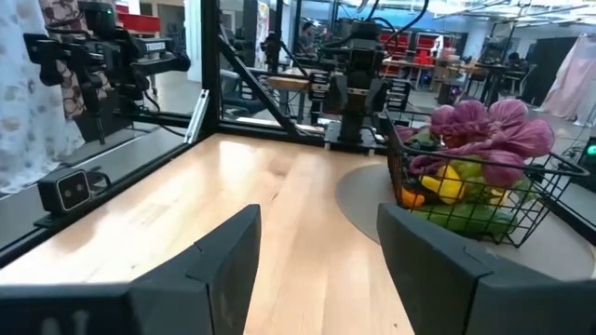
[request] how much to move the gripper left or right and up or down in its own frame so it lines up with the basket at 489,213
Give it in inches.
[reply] right 10.0 in and down 5.9 in
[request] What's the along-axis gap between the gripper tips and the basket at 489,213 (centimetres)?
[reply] roughly 26.9 cm
